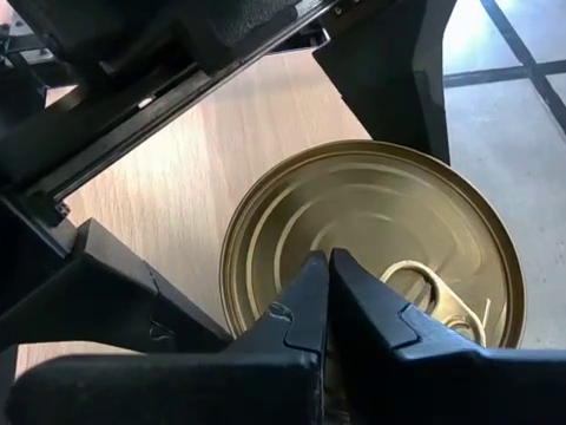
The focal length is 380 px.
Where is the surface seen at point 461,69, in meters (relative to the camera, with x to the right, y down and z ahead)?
(0.676, -0.542, 1.410)

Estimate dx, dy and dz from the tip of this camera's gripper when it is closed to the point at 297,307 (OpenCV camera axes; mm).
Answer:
(-13, -1, -36)

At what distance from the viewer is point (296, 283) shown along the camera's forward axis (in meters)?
0.085

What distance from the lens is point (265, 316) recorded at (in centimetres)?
7.0

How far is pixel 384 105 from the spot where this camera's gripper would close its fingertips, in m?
0.058

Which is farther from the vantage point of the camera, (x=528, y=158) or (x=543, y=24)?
(x=543, y=24)

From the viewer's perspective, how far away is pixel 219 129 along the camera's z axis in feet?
0.629

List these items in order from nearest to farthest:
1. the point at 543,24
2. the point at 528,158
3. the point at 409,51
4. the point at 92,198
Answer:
the point at 409,51
the point at 92,198
the point at 528,158
the point at 543,24

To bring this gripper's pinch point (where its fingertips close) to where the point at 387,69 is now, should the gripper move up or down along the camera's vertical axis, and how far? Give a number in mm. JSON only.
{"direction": "up", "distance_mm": 63}

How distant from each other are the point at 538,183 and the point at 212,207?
133.1 centimetres

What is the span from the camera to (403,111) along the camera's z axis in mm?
121

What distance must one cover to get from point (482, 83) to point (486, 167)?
0.372 m

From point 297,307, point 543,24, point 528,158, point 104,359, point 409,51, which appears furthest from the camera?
point 543,24

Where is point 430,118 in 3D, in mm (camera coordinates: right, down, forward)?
(47, -30, 120)

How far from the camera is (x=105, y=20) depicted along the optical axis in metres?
0.079

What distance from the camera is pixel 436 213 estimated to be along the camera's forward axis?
0.108 metres

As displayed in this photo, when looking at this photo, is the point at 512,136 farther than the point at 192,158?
Yes

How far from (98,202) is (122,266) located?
0.335 ft

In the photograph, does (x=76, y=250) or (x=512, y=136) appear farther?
(x=512, y=136)

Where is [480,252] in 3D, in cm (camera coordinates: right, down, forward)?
(5.6, 1.1, 10.5)

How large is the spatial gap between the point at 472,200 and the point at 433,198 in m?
0.011

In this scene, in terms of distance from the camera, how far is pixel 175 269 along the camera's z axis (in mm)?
165

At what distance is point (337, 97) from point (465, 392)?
181 mm

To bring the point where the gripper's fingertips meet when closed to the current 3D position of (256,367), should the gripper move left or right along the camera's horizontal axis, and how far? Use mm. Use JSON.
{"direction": "left", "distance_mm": 18}

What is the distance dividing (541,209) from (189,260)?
130.2 cm

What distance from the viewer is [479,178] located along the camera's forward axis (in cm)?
120.4

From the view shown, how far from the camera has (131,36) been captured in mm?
84
